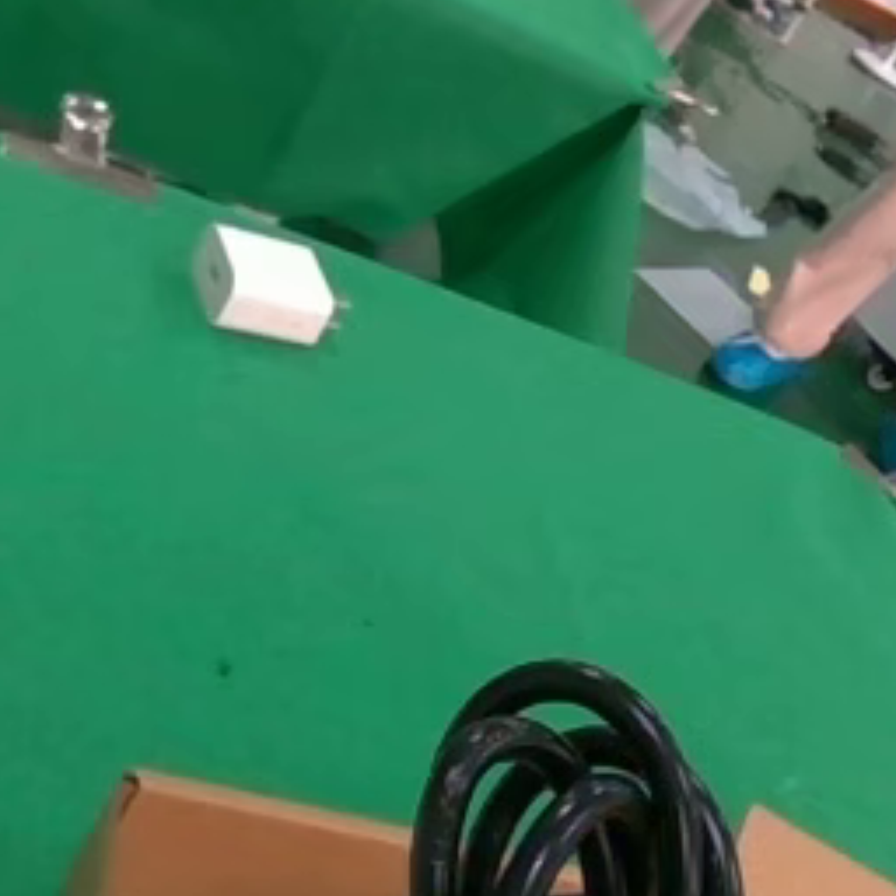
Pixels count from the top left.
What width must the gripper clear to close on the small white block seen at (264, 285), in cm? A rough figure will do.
6 cm.

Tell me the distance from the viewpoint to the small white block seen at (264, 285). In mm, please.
612 mm.

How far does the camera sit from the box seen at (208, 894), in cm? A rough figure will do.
36 cm.

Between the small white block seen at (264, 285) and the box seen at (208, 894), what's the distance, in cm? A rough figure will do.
31 cm.

